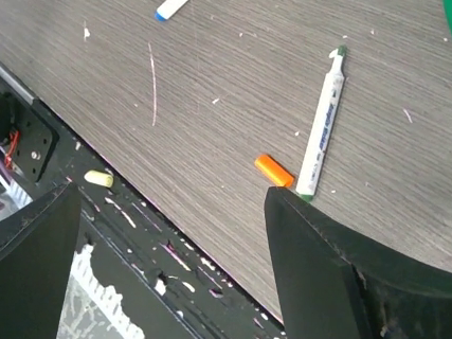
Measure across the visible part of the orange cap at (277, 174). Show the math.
Real size ~ 3.1 cm
Endpoints: (258, 158), (289, 185)
Apparent size = sqrt((289 - 258)**2 + (185 - 158)**2) = 41 px
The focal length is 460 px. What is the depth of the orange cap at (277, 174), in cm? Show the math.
Depth = focal length * real size / apparent size = 460 * 3.1 / 41 = 34.8 cm
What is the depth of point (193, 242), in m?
0.40
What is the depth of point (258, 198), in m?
0.36
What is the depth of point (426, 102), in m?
0.28
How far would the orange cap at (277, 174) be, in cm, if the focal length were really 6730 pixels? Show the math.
Depth = focal length * real size / apparent size = 6730 * 3.1 / 41 = 508.9 cm
